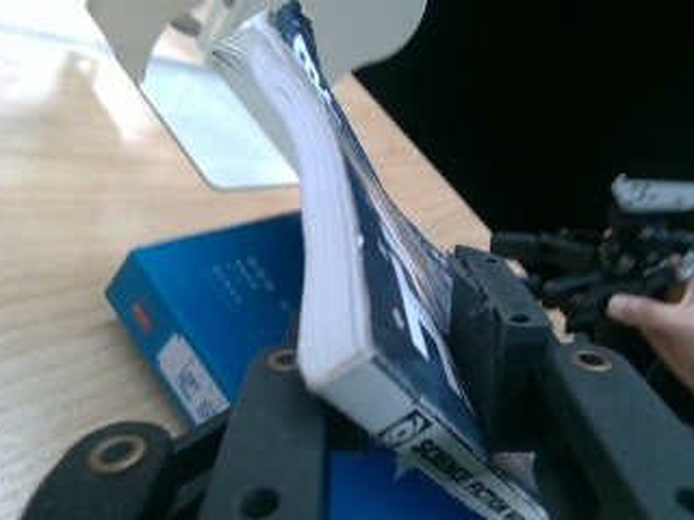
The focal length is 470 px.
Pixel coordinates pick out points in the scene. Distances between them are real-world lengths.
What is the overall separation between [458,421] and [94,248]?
19.8cm

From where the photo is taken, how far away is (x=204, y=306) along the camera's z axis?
174 millimetres

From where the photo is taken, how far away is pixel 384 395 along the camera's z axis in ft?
0.210

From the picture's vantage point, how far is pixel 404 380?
6.4 cm

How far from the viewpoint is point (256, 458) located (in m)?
0.057

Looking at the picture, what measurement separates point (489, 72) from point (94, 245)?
3.880 ft

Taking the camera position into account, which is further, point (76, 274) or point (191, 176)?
point (191, 176)

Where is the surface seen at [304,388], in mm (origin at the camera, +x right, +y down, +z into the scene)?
(-6, 19, 71)

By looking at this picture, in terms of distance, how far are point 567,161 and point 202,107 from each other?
1.005 meters

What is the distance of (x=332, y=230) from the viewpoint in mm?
80

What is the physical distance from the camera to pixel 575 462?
0.219ft

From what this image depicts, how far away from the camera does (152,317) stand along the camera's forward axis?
0.563 feet

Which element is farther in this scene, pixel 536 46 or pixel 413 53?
pixel 413 53

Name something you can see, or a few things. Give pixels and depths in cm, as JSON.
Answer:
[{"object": "magazine", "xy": [356, 269], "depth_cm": 7.3}]

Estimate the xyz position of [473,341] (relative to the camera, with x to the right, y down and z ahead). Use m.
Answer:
(0.023, 0.015, 0.086)

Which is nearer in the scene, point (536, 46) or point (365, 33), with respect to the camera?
point (365, 33)

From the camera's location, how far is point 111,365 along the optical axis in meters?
0.188

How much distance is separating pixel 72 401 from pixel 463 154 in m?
1.216
